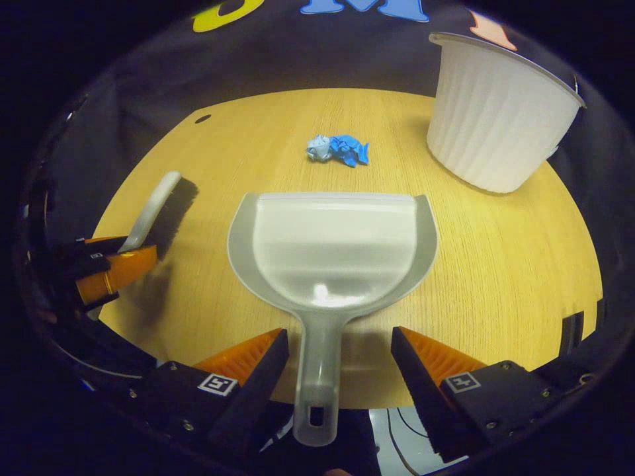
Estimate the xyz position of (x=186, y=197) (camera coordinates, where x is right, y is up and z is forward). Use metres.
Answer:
(-0.212, 0.074, 0.288)

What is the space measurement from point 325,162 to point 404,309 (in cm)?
24.0

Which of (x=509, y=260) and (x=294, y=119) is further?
(x=294, y=119)

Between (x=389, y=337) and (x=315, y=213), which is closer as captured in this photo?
(x=389, y=337)

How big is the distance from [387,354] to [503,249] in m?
0.199

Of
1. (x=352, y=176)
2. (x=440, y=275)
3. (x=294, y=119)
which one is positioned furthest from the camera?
(x=294, y=119)

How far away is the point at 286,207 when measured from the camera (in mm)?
240

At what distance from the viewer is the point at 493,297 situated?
16.0 centimetres

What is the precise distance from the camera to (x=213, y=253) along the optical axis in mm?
230

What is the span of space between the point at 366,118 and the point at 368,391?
1.587ft

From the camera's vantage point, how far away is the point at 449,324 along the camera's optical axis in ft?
0.515

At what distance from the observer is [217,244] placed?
23.6 centimetres

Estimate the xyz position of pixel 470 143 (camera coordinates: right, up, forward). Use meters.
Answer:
(0.184, 0.136, 0.186)

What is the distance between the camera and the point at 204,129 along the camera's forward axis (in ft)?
1.389

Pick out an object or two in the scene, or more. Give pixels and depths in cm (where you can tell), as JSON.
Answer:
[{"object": "pale dustpan", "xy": [332, 244], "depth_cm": 21.4}, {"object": "broom", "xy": [153, 208]}, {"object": "white ribbed garbage bin", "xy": [497, 119]}]

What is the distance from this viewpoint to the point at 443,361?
0.262ft

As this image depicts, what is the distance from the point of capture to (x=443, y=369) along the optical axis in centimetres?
7.2

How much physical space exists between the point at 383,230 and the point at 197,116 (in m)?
0.731
